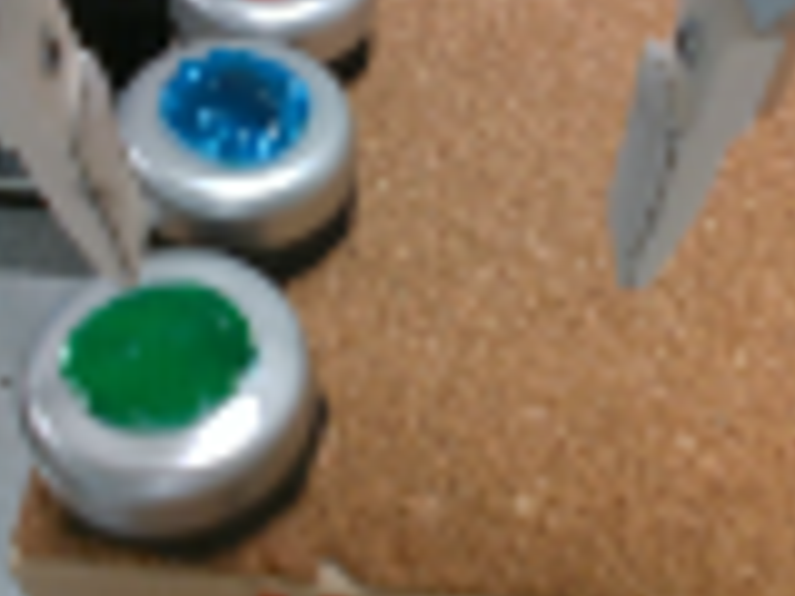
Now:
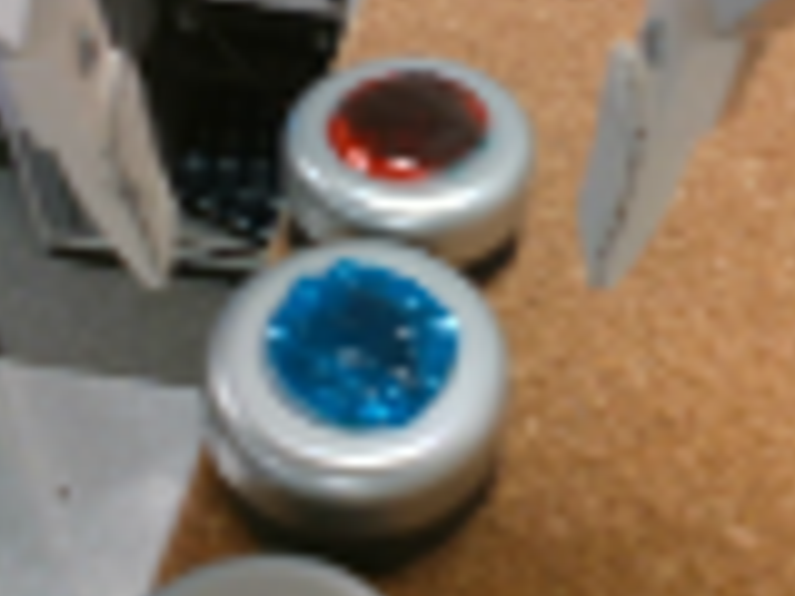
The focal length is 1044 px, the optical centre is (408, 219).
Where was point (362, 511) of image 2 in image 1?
[243, 226]
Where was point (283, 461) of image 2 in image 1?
[182, 193]
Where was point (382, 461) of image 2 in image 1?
[256, 188]
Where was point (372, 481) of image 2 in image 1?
[249, 201]
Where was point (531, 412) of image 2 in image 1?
[382, 174]
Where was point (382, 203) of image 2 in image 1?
[251, 11]
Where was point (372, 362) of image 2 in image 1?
[245, 119]
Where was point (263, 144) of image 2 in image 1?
hidden
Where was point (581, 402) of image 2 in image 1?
[422, 166]
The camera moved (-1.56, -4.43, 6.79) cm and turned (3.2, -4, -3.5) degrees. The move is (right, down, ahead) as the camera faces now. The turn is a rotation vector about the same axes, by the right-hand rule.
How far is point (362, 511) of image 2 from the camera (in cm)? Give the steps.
Same point in image 1: (243, 226)
Lens distortion: small
Without the rotation = (243, 226) rotated by (-3.2, 4, 3.5) degrees = (315, 276)
Shift in y = 276 - 511 = -235 px
Pixels from centre = 276 - 219 = 57 px
Depth = (focal length * move down - pixels from centre * move ahead) / shift = (1044 * (-4.43) - 57 * 6.79) / (-235) = (-4624.92 - 387.03) / (-235) = -5011.95 / (-235) = 21.3 cm
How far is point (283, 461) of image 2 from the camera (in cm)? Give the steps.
Same point in image 1: (182, 193)
Lens distortion: small
Without the rotation = (182, 193) rotated by (-3.2, 4, 3.5) degrees = (257, 240)
Shift in y = 240 - 461 = -221 px
Pixels from centre = 240 - 219 = 21 px
Depth = (focal length * move down - pixels from centre * move ahead) / shift = (1044 * (-4.43) - 21 * 6.79) / (-221) = (-4624.92 - 142.59) / (-221) = -4767.51 / (-221) = 21.6 cm
